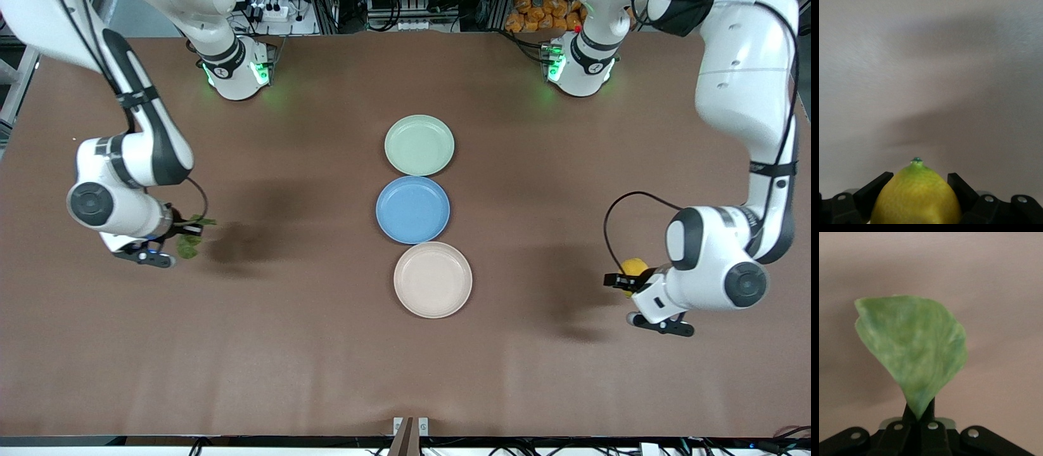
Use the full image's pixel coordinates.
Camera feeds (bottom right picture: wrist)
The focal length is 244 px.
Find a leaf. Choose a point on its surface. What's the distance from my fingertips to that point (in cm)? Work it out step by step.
Where the fingertips would meet: pixel (921, 405), depth ≈ 16.4 cm
Leaf: pixel (914, 350), depth ≈ 14.6 cm
Ahead = object depth - fingertip depth = 14.6 - 16.4 = -1.8 cm
Right of the fingertips ≈ -0.3 cm
Down from the fingertips ≈ -3.9 cm
Total distance = sqrt(ahead^2 + right^2 + down^2) = sqrt((-1.8)^2 + (-0.3)^2 + (-3.9)^2) = 4.3 cm
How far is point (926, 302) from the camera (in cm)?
14.6
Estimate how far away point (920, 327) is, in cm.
14.6
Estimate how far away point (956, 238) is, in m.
0.21
